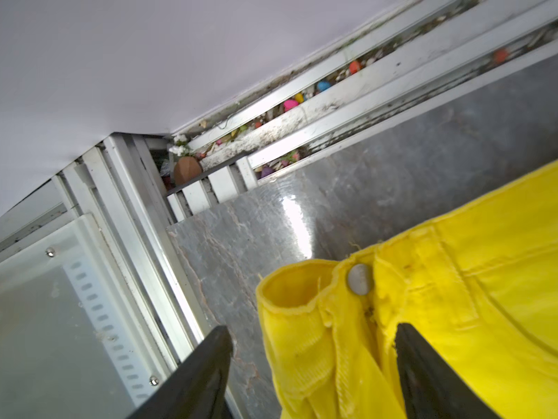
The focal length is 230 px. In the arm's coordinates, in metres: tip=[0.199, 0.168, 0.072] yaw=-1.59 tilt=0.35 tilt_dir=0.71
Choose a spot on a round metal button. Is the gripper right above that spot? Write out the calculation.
Round metal button: at (360, 278)
Spot straight below the gripper: (329, 265)
Error right in the image ~ 0.021 m
Error up in the image ~ 0.004 m
Image right, in the arm's axes = (cos(yaw), sin(yaw)) = (cos(-1.59), sin(-1.59)) = (-0.019, -1.000)
Image up, in the arm's axes = (-sin(yaw), cos(yaw)) = (1.000, -0.019)
Move = error right * image right + error up * image up = 0.021 * (-0.019, -1.000) + 0.004 * (1.000, -0.019) = (0.004, -0.021) m
New position = tip + move = (0.199, 0.168) + (0.004, -0.021) = (0.203, 0.147) m
Distance to move = sqrt(0.004**2 + (-0.021)**2) = 0.021 m
Lined up (within 0.02 m)? 0.021 >= 0.02, so no
